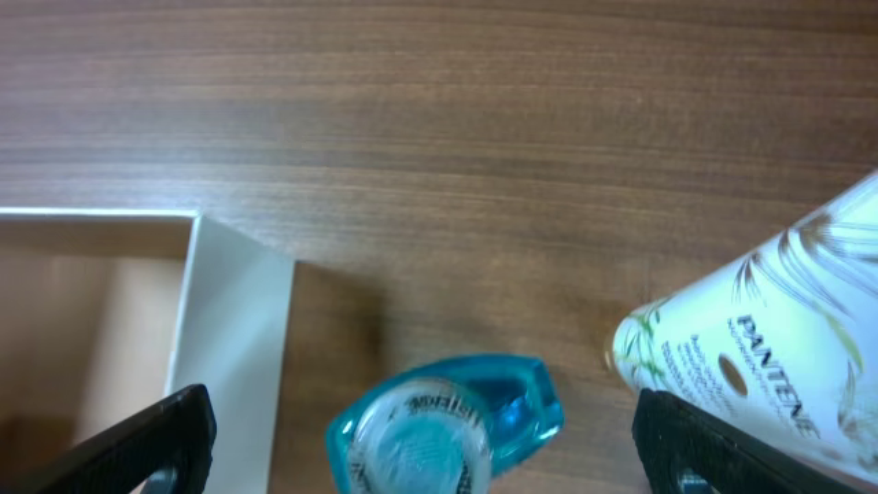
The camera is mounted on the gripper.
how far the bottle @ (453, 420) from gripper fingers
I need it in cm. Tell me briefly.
Straight-line range from the fingertips to the bottle @ (453, 420): 0.5 cm.
